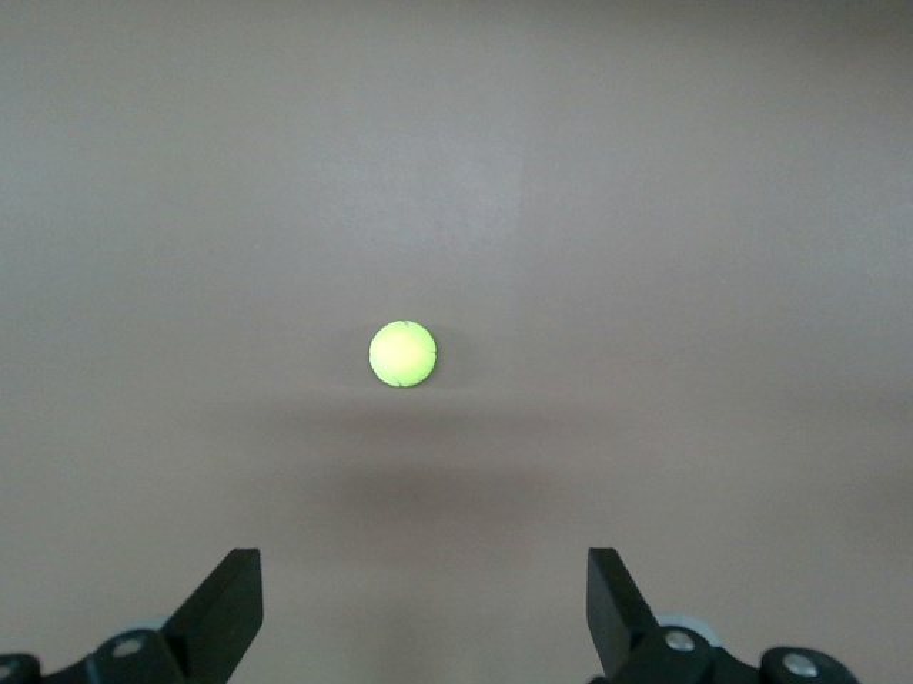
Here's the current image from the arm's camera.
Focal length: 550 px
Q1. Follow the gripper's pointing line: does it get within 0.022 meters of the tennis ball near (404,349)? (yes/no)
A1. No

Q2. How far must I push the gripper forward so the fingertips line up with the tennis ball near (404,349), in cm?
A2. 37.6 centimeters more.

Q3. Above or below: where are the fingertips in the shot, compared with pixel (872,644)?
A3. The fingertips appear above pixel (872,644) in the shot.

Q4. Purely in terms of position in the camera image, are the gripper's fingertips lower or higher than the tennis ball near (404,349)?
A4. The gripper's fingertips are lower in the camera image.

